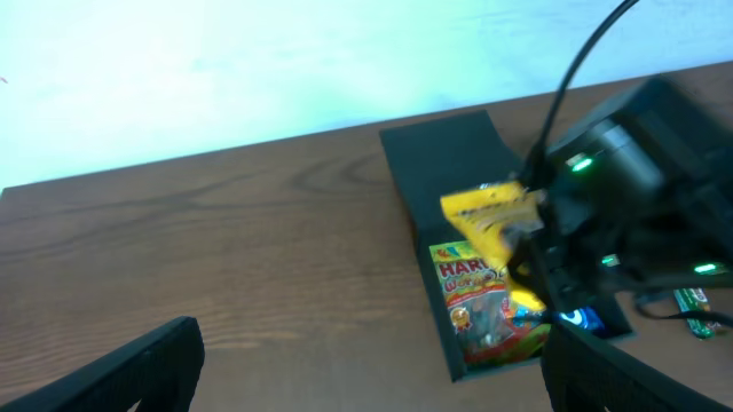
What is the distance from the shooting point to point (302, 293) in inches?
20.91

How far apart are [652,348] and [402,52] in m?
0.54

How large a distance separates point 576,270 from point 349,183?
1.302 feet

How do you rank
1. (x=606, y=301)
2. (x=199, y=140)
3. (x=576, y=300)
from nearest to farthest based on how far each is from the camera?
(x=576, y=300)
(x=606, y=301)
(x=199, y=140)

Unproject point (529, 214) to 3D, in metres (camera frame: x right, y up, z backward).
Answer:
(0.135, -0.007, -0.313)

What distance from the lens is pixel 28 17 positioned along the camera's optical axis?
1.581 ft

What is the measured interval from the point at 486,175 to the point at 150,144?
22.63 inches

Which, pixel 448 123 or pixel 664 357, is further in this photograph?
pixel 448 123

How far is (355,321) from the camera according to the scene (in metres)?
0.51

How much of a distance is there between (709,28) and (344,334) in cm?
81.5

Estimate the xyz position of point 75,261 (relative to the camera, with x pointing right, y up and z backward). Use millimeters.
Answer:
(-463, -87, -579)

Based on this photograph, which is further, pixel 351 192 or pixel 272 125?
pixel 272 125

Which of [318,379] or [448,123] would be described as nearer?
[318,379]

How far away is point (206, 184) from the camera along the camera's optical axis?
637 millimetres

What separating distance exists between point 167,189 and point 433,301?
0.48m

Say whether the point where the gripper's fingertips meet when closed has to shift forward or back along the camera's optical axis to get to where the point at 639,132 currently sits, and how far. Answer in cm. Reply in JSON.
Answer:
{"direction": "forward", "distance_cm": 9.4}

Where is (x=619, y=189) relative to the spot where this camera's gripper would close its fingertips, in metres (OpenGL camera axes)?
(0.140, 0.043, -0.111)

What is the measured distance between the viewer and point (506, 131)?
2.156 feet

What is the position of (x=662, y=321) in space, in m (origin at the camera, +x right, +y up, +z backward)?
(0.384, -0.151, -0.483)

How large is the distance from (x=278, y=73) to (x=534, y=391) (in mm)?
577

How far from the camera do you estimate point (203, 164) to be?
0.66 m

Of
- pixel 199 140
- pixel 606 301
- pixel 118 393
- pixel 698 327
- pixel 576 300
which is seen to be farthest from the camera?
pixel 199 140

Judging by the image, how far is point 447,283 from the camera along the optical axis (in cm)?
50.1

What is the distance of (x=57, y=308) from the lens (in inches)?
21.30

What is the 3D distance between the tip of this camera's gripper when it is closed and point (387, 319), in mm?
429

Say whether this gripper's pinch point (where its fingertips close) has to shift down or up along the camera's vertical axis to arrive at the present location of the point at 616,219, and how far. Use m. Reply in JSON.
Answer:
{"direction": "up", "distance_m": 0.026}

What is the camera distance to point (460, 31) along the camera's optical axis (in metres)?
0.59
